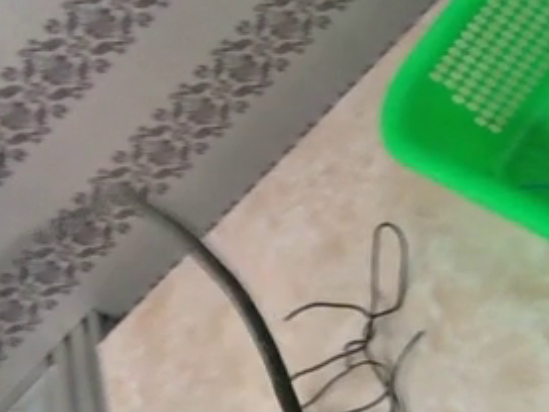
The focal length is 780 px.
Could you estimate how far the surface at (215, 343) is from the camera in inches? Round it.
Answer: 26 inches
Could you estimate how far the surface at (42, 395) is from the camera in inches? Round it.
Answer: 33 inches
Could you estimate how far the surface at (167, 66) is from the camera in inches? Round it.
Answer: 30 inches
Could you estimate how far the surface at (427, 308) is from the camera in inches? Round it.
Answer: 21 inches
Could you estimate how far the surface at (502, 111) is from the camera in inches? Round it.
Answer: 22 inches
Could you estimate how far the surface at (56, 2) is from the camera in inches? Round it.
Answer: 28 inches
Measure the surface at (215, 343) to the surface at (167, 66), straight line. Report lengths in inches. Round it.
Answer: 11 inches
